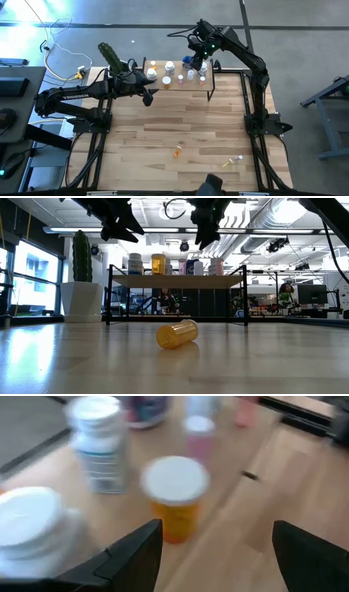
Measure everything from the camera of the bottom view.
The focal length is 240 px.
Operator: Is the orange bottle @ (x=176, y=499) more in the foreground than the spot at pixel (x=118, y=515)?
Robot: Yes
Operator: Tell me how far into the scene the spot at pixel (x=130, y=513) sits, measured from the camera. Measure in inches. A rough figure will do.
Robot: 9
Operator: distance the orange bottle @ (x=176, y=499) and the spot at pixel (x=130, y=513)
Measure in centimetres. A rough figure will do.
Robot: 9
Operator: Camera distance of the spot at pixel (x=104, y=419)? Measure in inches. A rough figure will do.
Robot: 8
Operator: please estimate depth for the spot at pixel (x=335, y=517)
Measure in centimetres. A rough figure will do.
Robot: 41
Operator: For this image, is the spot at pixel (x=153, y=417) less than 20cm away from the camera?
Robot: No
